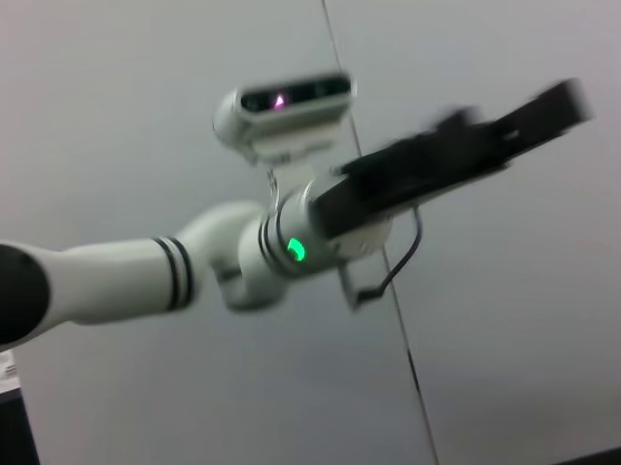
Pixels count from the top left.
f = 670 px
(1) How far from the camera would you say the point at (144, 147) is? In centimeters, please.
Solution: The camera is 68.1 centimeters from the point at (144, 147).
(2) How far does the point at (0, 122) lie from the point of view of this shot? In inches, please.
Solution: Somewhere near 26.4 inches.
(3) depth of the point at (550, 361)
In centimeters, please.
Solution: The depth is 71.4 centimeters.
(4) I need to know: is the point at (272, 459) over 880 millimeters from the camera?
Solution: no
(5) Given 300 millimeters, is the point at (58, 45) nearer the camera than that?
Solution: no
